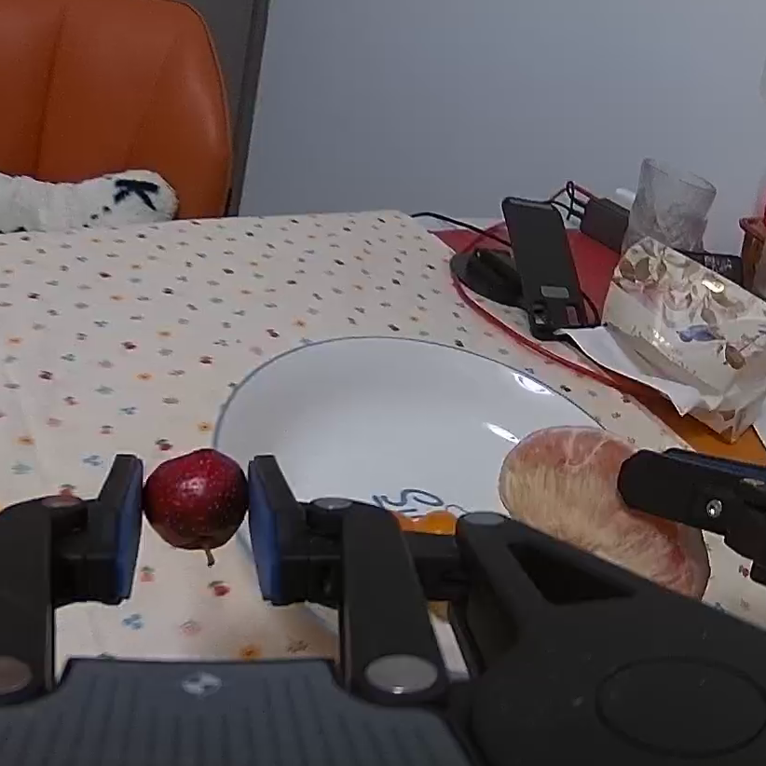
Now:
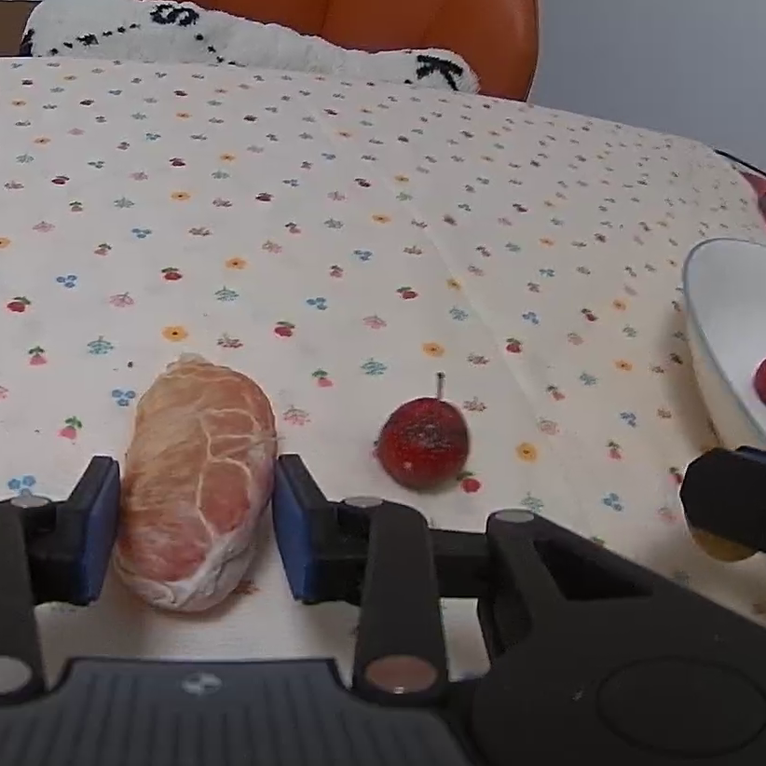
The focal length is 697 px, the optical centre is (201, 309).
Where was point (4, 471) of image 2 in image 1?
out of view
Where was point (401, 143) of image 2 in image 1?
[29, 300]
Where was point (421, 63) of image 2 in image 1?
[118, 188]
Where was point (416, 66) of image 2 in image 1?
[113, 192]
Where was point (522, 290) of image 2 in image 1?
[97, 433]
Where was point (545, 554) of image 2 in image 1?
on the gripper
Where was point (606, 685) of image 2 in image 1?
on the gripper
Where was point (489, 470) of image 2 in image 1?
hidden
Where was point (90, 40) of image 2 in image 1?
out of view
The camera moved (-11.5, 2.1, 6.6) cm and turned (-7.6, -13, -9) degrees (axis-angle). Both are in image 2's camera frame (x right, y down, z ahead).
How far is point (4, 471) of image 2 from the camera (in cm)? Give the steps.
Same point in image 1: out of view, so can't triangulate
Estimated depth ≈ 17.5 cm
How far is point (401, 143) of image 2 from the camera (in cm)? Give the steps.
Same point in image 1: (29, 300)
Lens distortion: too large to triangulate
Estimated depth ≈ 37.1 cm
